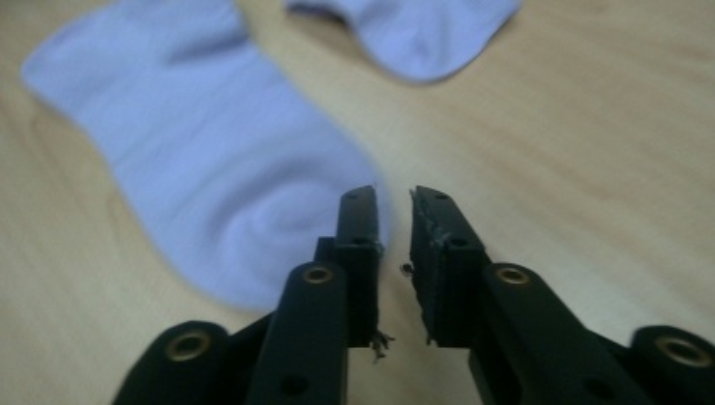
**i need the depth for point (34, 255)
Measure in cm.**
13.3 cm

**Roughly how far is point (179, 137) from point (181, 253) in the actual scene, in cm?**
5.0 cm

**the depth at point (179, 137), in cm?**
15.0 cm

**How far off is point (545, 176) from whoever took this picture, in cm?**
14.3 cm

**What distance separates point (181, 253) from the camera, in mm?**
132 mm

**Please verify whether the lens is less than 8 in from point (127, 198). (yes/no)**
yes

